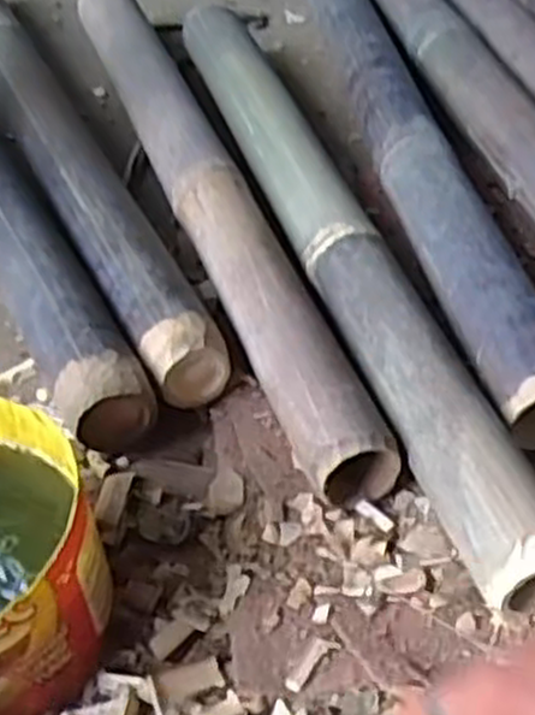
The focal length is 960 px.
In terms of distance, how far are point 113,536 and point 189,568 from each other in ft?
0.166

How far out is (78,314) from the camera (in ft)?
2.008

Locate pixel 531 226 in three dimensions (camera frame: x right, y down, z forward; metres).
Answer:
(0.195, -0.095, 0.715)

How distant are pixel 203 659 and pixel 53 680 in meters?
0.080

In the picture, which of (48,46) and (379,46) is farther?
(48,46)

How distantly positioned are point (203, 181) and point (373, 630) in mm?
359

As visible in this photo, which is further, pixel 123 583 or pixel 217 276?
pixel 217 276

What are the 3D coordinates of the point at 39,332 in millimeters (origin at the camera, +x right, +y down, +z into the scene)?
(-145, -15, 618)

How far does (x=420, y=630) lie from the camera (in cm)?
50.5

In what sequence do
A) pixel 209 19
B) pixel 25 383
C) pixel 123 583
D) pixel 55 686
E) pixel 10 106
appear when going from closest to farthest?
pixel 55 686 → pixel 123 583 → pixel 25 383 → pixel 10 106 → pixel 209 19

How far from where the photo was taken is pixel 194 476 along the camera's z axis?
599 millimetres

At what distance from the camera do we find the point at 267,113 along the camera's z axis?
0.777m

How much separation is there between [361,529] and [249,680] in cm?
11.3

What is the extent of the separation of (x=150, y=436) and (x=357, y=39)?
447 mm

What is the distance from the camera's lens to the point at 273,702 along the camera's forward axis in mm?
478

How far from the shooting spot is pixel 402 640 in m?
0.498

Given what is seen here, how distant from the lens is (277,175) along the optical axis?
729 millimetres

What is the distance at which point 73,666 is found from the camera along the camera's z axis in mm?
479

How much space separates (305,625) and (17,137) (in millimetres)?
481

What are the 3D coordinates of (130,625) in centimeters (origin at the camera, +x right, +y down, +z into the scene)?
(-7.5, 14.7, 52.0)

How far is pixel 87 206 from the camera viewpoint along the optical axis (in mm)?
702

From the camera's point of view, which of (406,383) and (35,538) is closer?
(35,538)

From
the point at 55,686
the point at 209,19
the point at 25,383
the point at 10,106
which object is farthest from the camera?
the point at 209,19
